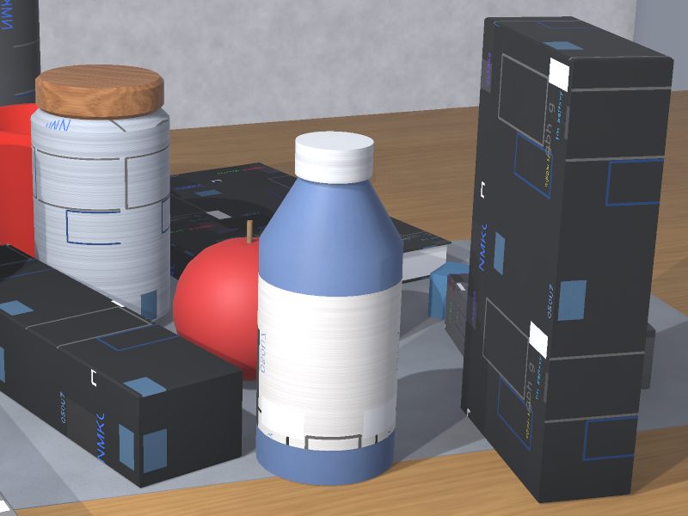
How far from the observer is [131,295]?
731mm

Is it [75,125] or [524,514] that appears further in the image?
[75,125]

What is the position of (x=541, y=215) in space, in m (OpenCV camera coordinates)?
(0.074, -0.016, 0.568)

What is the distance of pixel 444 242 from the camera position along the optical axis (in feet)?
2.76

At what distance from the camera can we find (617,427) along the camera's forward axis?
0.58m

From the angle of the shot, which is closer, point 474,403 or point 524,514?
point 524,514

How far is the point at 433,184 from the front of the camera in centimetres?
102.8

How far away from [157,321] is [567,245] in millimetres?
274

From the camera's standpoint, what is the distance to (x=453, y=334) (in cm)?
74.5

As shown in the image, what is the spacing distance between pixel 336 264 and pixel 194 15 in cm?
365.1

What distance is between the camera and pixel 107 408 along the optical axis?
1.957ft

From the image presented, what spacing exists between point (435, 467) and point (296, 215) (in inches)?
4.79

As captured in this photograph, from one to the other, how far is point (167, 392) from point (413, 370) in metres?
0.16

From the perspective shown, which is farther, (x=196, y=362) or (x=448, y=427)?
(x=448, y=427)

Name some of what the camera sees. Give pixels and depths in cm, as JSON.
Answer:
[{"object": "box", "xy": [113, 377], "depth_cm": 59.2}]

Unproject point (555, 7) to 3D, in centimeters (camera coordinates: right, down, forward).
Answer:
(63.9, -75.8, 459.5)

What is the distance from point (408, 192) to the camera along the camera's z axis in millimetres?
1007

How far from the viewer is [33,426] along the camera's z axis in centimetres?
63.9
